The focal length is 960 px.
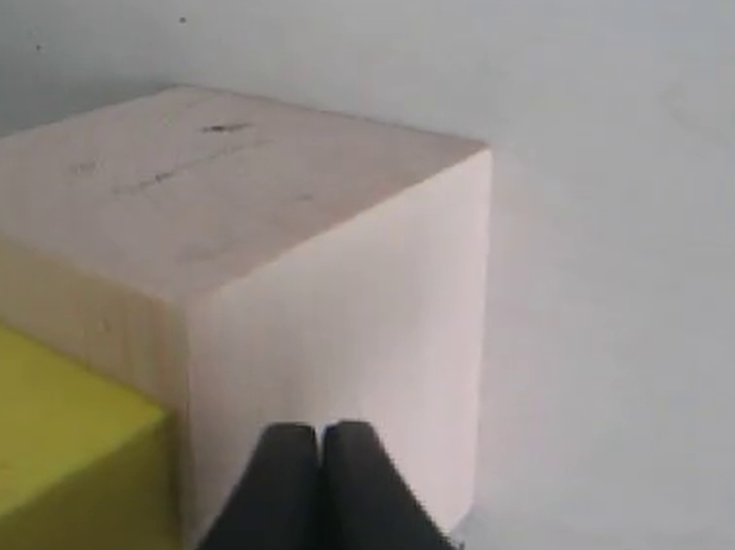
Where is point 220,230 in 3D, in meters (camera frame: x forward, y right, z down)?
(0.135, -0.021, -0.006)

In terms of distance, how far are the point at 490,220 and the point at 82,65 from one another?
0.114 meters

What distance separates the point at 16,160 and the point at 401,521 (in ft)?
0.344

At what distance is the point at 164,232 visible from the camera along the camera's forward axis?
134 mm

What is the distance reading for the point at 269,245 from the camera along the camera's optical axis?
0.130 metres

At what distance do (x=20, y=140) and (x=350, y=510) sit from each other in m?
0.111

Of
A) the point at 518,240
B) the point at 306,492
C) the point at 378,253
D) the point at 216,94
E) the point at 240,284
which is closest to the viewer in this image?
the point at 306,492

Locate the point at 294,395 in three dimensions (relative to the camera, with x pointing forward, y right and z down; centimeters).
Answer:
(13.9, -1.1, 1.7)

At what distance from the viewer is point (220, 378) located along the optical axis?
0.406ft

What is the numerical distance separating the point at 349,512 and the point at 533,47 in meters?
0.095

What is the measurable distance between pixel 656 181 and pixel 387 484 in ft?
0.268

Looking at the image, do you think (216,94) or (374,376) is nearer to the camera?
(374,376)

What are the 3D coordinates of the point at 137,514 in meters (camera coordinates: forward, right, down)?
(0.121, -0.029, 0.030)

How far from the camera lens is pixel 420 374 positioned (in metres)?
0.171

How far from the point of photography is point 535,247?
0.575ft

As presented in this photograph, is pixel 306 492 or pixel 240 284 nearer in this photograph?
pixel 306 492

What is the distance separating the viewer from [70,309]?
127mm

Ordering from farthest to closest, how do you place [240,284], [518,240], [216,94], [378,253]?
1. [216,94]
2. [518,240]
3. [378,253]
4. [240,284]

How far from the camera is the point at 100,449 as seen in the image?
114 millimetres

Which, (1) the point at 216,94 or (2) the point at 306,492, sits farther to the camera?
(1) the point at 216,94

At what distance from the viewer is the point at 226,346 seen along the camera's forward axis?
4.84 inches

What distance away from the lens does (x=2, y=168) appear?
0.526 ft

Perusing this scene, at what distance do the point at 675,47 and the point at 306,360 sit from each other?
0.073 metres
